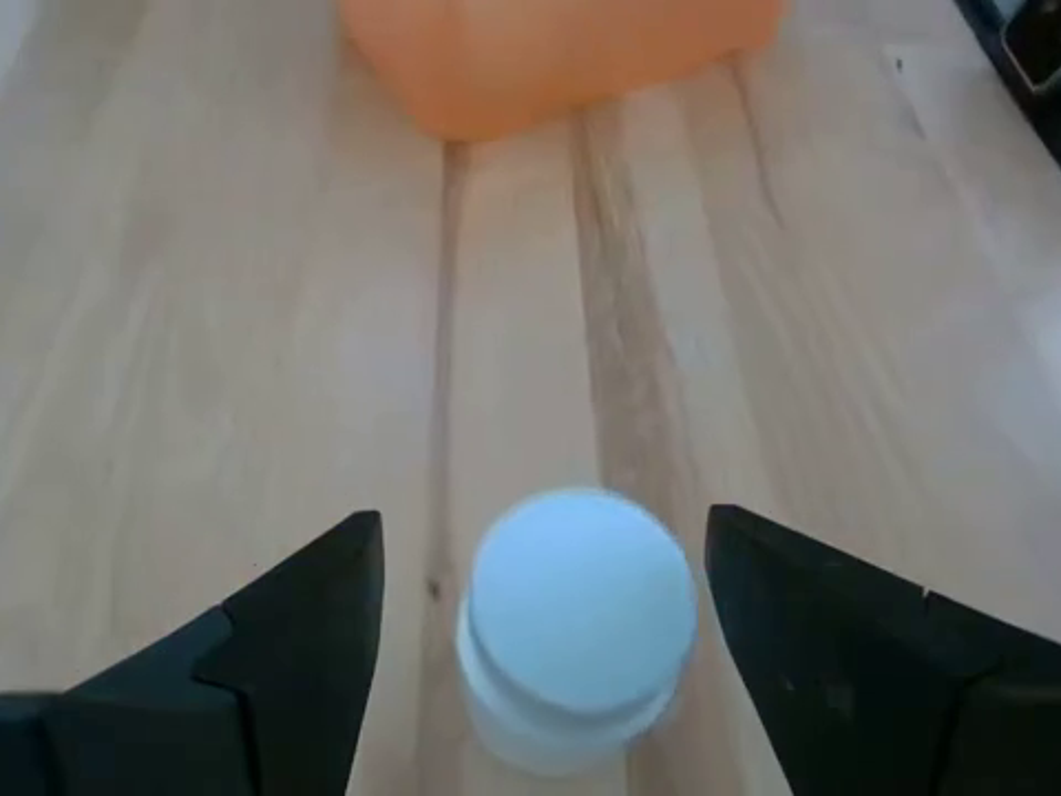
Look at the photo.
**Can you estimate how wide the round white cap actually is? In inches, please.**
1.4

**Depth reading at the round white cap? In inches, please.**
4.5

